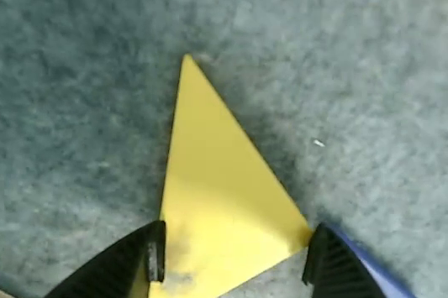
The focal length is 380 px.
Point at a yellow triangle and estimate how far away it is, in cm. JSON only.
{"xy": [234, 222], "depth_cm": 11.6}
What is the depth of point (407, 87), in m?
0.12
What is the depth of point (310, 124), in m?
0.12
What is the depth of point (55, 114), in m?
0.12
